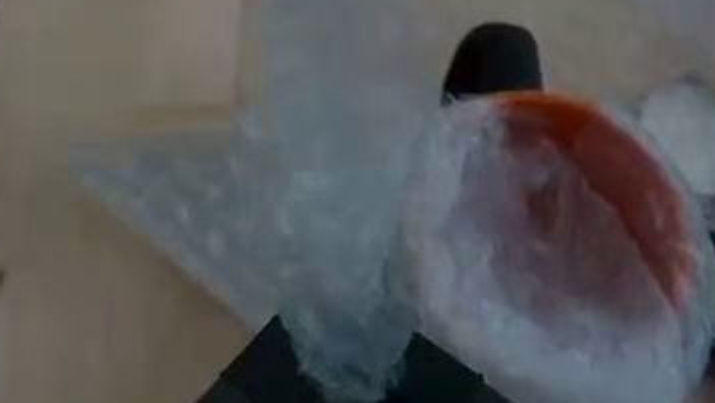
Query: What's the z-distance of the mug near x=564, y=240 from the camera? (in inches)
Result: 8.2in
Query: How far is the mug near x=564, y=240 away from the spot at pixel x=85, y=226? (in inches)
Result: 7.6in
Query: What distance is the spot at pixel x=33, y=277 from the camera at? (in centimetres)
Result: 26.1cm
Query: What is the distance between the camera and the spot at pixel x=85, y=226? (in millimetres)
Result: 273mm
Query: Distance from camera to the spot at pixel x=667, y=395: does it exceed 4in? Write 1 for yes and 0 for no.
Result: 1
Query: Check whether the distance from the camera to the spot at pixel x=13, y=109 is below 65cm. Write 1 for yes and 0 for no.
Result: 1
